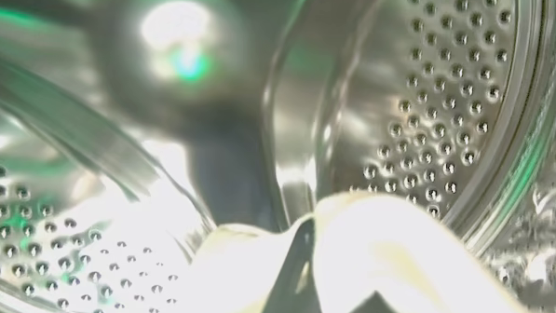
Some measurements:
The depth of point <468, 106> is 12.7 inches.
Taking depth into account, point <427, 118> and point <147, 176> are 8.1 inches apart.
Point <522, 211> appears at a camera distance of 12.6 inches.
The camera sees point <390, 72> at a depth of 12.2 inches.
